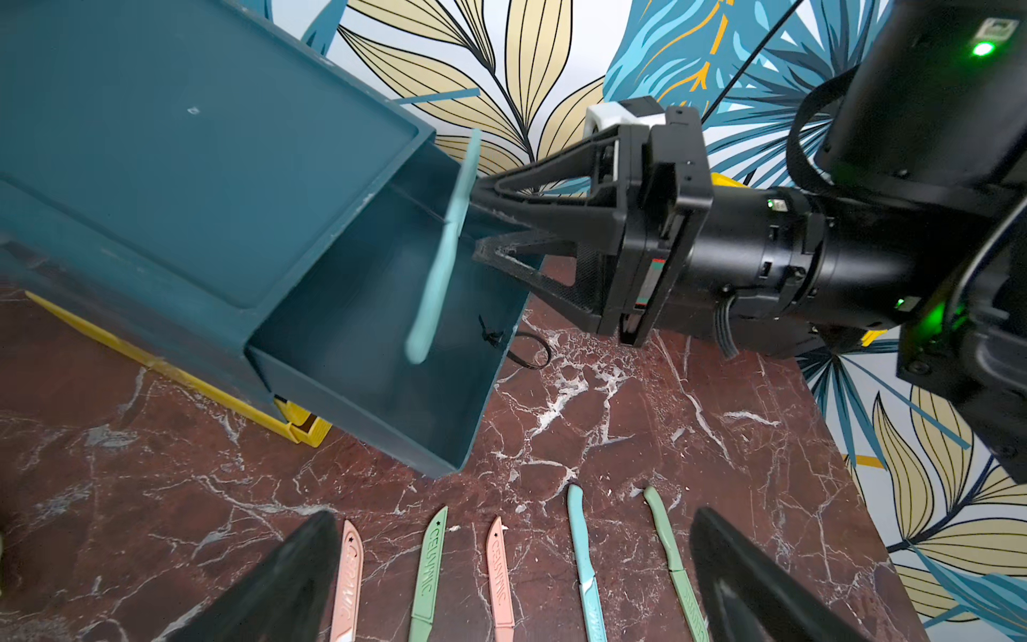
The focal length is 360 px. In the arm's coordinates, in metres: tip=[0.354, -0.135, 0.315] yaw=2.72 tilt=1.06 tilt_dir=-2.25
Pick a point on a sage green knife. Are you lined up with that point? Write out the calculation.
Sage green knife: at (422, 616)
Going straight down, the gripper lands at: (382, 540)
Gap right in the image ≈ 0.043 m
Gap up in the image ≈ -0.054 m
Image right, in the arm's axes = (cos(yaw), sin(yaw)) = (cos(2.72), sin(2.72)) = (-0.912, 0.409)
Image up, in the arm's axes = (-sin(yaw), cos(yaw)) = (-0.409, -0.912)
Move = gap right × image right + gap up × image up = 0.043 × (-0.912, 0.409) + (-0.054) × (-0.409, -0.912) = (-0.017, 0.067) m
Goal = tip + move = (0.354, -0.135) + (-0.017, 0.067) = (0.337, -0.068) m
Length of the move = √((-0.017)² + 0.067²) = 0.069 m
Lined up (within 0.02 m)? 0.069 ≥ 0.02, so no
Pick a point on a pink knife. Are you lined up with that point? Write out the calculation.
Pink knife: at (493, 547)
Going straight down, the gripper lands at: (382, 540)
Gap right in the image ≈ 0.107 m
Gap up in the image ≈ -0.005 m
Image right, in the arm's axes = (cos(yaw), sin(yaw)) = (cos(2.72), sin(2.72)) = (-0.912, 0.409)
Image up, in the arm's axes = (-sin(yaw), cos(yaw)) = (-0.409, -0.912)
Move = gap right × image right + gap up × image up = 0.107 × (-0.912, 0.409) + (-0.005) × (-0.409, -0.912) = (-0.096, 0.048) m
Goal = tip + move = (0.354, -0.135) + (-0.096, 0.048) = (0.258, -0.087) m
Length of the move = √((-0.096)² + 0.048²) = 0.107 m
Lined up (within 0.02 m)? 0.107 ≥ 0.02, so no
